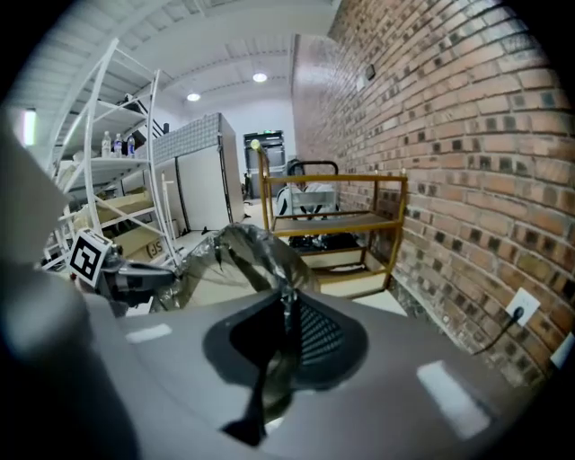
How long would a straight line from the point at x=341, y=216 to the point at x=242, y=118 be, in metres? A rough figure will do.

I'd say 5.95 metres.

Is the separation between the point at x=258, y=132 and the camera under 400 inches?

yes

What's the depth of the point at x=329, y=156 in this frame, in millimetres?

About 1625 millimetres.

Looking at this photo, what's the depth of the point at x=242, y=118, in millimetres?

It's about 4382 millimetres away.

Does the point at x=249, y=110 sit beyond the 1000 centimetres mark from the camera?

no

